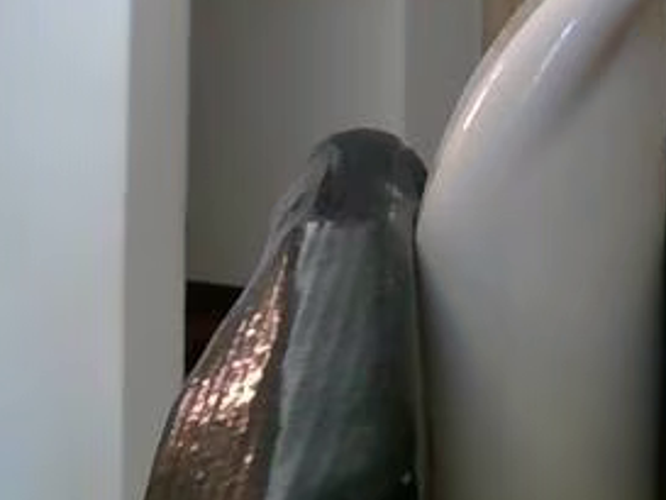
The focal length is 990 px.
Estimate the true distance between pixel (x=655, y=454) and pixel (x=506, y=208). 2.4 centimetres
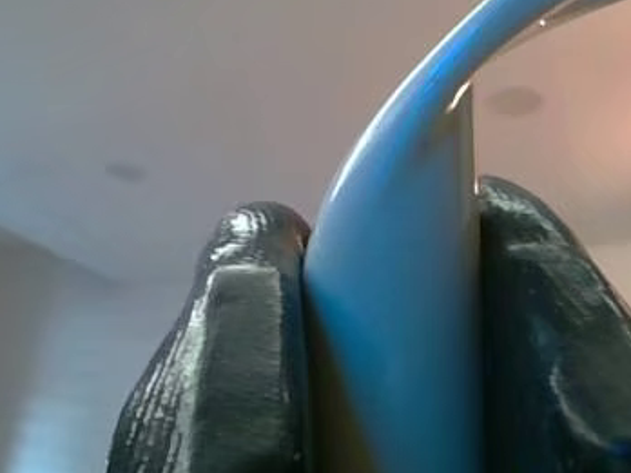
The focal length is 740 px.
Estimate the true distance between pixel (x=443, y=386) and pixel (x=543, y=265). 1.5 centimetres
